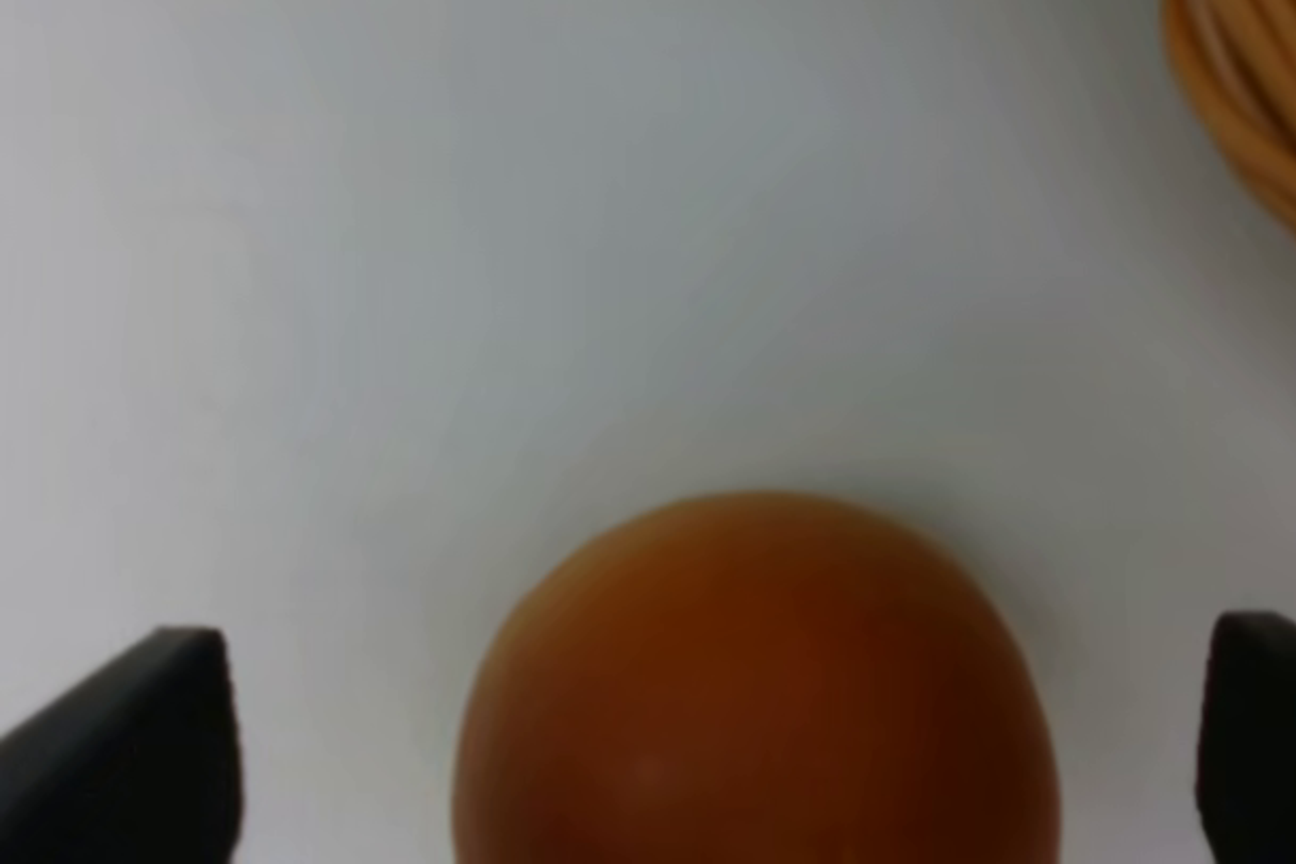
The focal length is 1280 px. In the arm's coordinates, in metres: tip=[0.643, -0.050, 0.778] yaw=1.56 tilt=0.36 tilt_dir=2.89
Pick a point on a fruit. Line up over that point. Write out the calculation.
Fruit: at (756, 684)
Where the gripper would land: (694, 615)
Gap right in the image ≈ 0.006 m
Gap up in the image ≈ -0.007 m
Image right, in the arm's axes = (cos(yaw), sin(yaw)) = (cos(1.56), sin(1.56)) = (0.011, 1.000)
Image up, in the arm's axes = (-sin(yaw), cos(yaw)) = (-1.000, 0.011)
Move = gap right × image right + gap up × image up = 0.006 × (0.011, 1.000) + (-0.007) × (-1.000, 0.011) = (0.007, 0.006) m
New position = tip + move = (0.643, -0.050) + (0.007, 0.006) = (0.650, -0.044) m
Length of the move = √(0.007² + 0.006²) = 0.009 m
Lined up to begin with (within 0.02 m)? 0.009 < 0.02, so yes
